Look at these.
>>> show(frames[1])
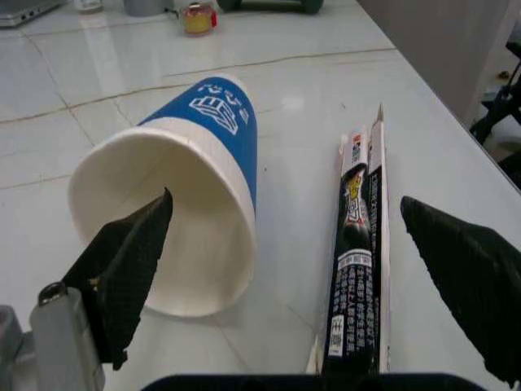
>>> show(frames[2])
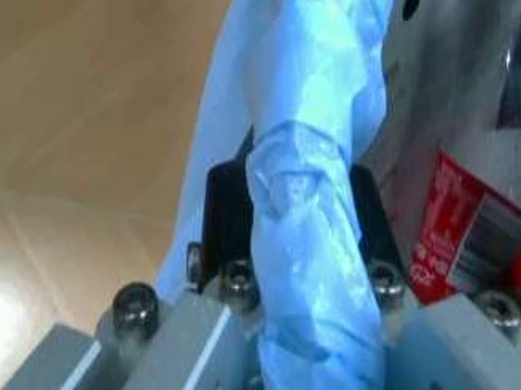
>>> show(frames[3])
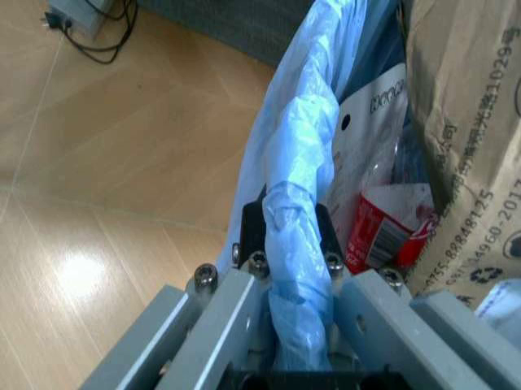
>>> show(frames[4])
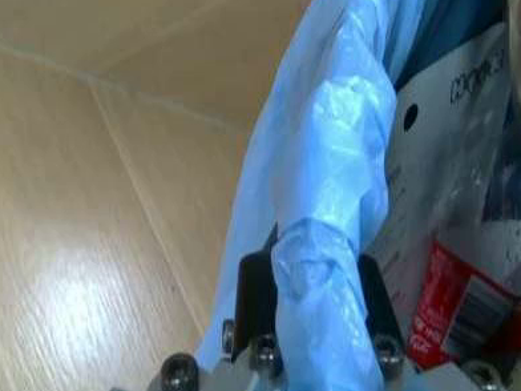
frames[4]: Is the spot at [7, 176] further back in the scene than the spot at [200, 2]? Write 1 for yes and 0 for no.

0

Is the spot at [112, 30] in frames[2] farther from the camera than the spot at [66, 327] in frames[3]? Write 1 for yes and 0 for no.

1

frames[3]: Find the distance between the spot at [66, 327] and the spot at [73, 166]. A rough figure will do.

36 cm

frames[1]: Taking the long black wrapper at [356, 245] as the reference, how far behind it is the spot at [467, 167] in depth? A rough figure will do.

8 cm

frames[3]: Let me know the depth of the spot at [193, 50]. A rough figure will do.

107 cm

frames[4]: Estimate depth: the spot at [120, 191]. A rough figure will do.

40 cm

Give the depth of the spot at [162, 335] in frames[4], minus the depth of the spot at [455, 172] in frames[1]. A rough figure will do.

14 cm

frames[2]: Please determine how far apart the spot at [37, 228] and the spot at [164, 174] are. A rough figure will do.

22 cm

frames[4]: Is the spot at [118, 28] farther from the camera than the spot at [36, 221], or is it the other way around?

the spot at [118, 28]

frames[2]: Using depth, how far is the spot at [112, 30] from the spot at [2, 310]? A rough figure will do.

41 cm

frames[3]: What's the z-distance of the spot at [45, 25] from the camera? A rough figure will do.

91 cm

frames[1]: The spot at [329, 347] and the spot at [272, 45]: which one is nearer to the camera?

the spot at [329, 347]

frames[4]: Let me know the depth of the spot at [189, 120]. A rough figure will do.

43 cm

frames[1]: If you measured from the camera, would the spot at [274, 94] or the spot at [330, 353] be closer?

the spot at [330, 353]

